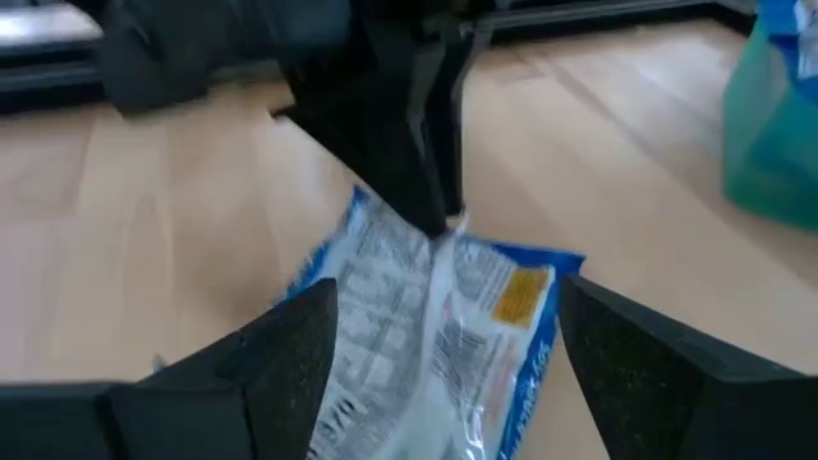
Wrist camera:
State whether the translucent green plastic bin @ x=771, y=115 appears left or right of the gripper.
Right.

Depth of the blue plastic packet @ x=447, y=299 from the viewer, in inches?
~7.0 inches.

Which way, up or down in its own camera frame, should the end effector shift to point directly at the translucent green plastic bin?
Up.

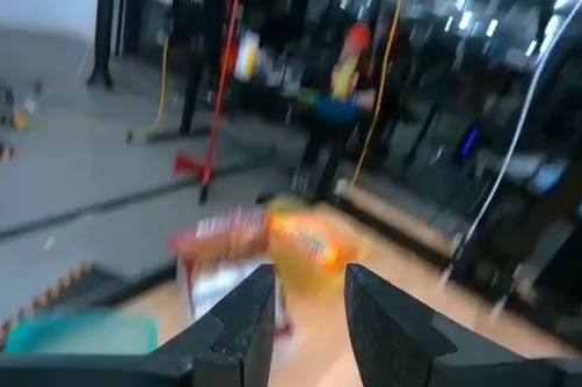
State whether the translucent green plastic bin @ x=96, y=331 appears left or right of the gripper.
Left.

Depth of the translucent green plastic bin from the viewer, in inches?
~15.0 inches.

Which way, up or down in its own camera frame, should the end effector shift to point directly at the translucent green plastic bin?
Down.

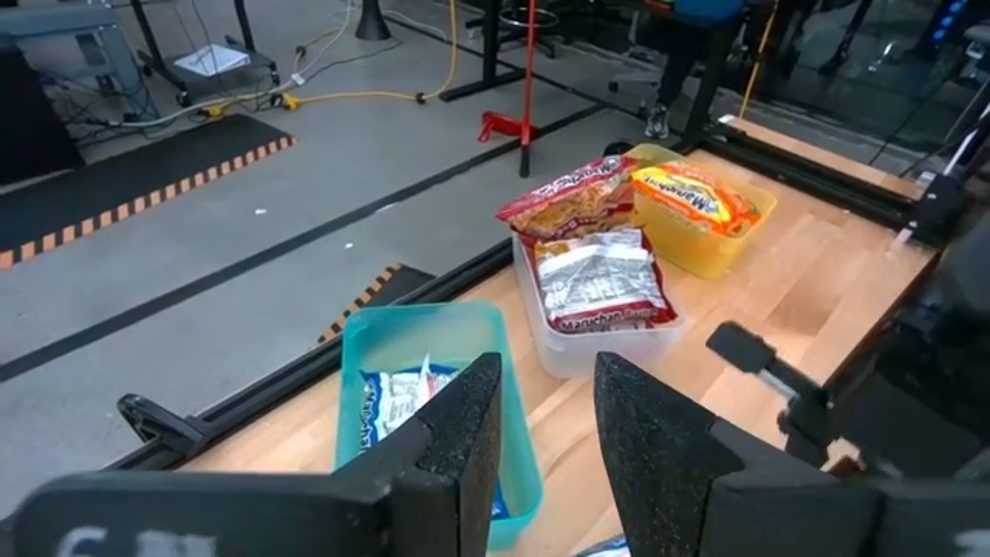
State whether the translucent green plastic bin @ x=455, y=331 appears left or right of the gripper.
Left.

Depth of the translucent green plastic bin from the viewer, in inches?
~17.3 inches.

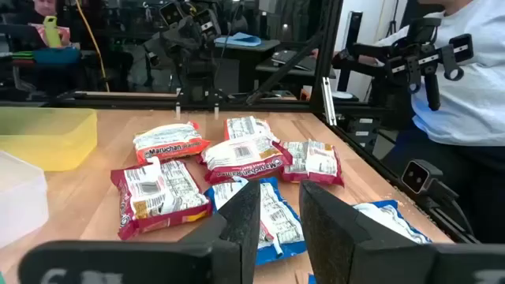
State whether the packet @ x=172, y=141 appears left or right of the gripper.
Left.

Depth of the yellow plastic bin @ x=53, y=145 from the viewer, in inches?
~15.9 inches.

